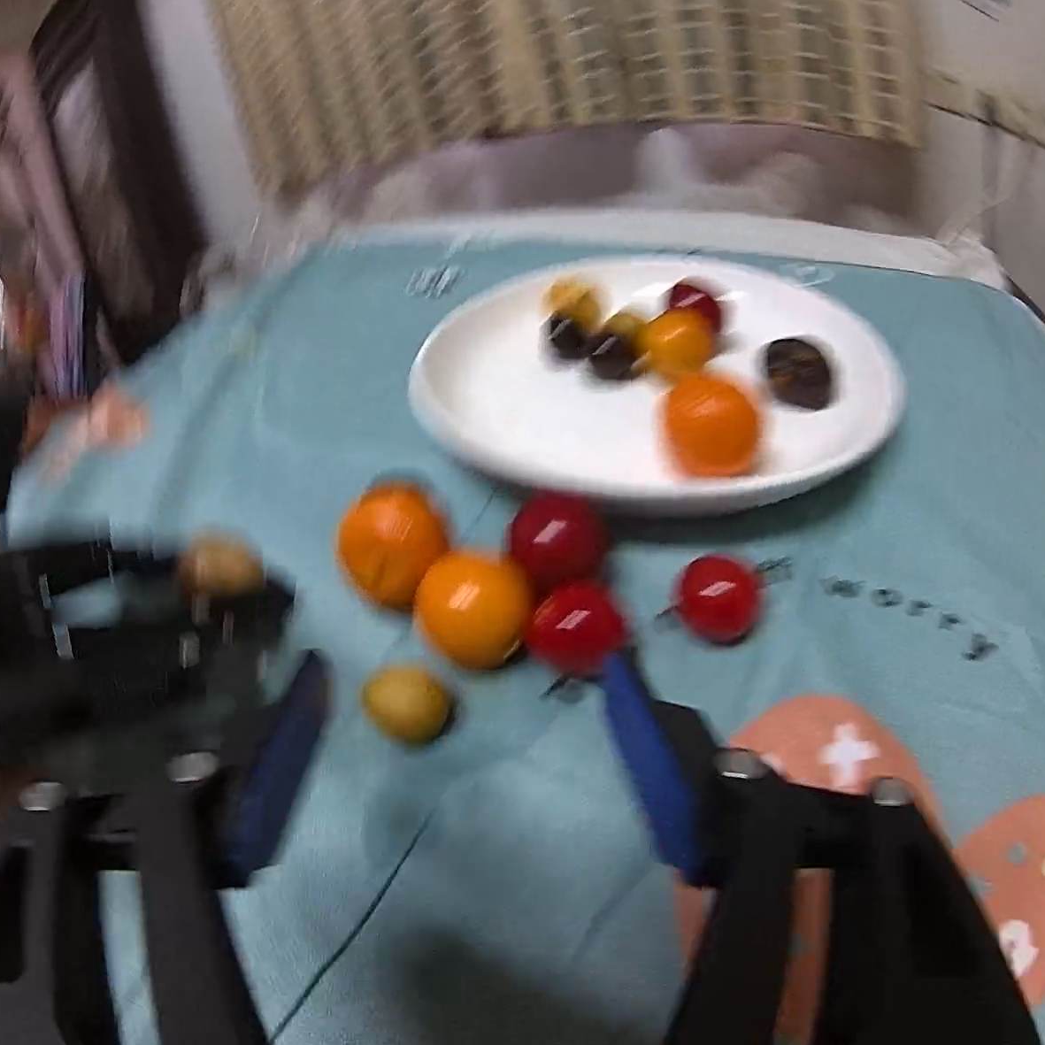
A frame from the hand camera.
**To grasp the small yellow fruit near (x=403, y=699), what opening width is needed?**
Something like 1.1in.

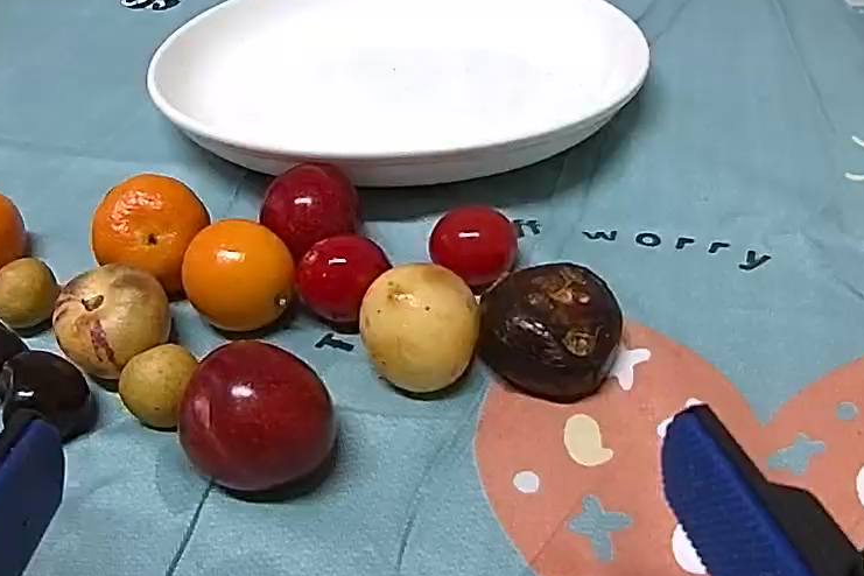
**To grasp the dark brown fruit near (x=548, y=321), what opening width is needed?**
Something like 1.7in.

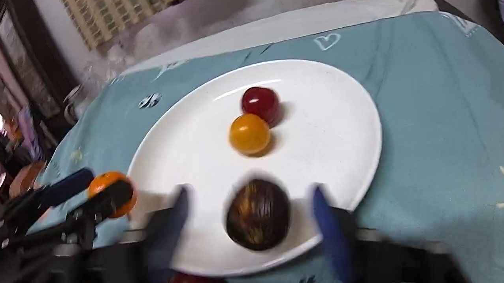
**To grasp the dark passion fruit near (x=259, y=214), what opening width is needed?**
Something like 1.6in.

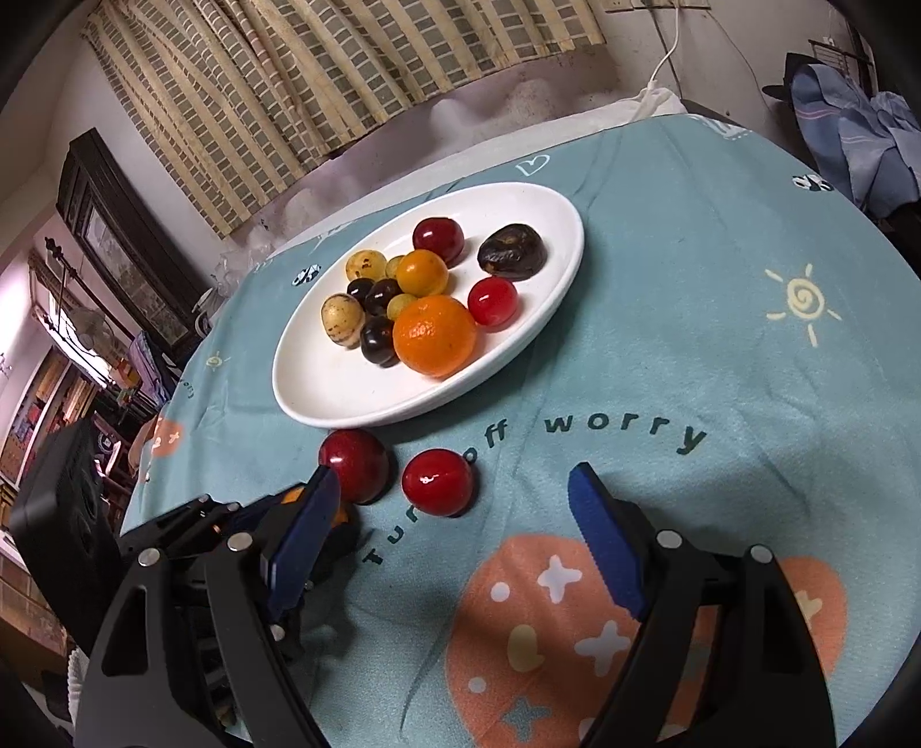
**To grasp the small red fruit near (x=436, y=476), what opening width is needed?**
Something like 1.2in.

